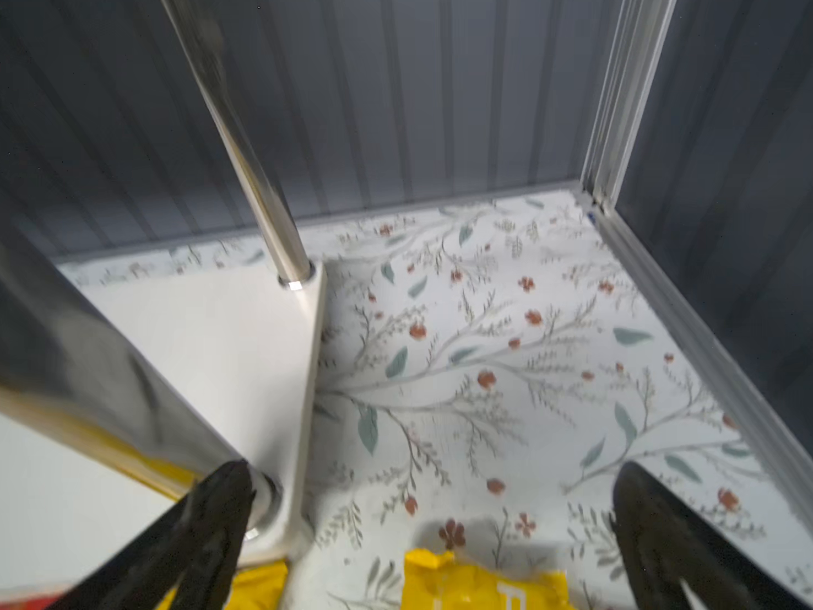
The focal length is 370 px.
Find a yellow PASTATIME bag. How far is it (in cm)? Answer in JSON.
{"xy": [445, 586], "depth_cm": 19.5}
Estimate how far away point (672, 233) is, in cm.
39.4
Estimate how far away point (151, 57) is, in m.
0.358
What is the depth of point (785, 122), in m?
0.266
